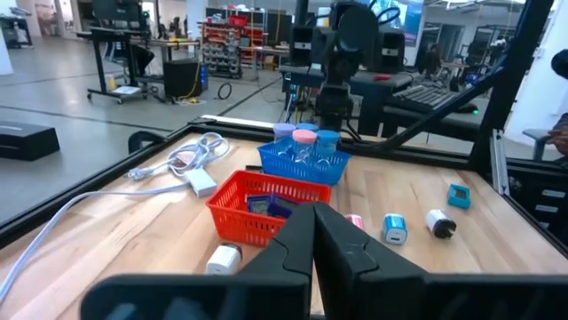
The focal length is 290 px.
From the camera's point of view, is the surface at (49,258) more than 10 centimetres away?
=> Yes
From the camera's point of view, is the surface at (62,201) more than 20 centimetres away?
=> Yes
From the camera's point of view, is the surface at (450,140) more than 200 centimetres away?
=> No
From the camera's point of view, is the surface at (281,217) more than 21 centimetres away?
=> Yes
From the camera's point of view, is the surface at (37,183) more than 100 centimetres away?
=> Yes
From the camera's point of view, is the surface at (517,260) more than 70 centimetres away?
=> No
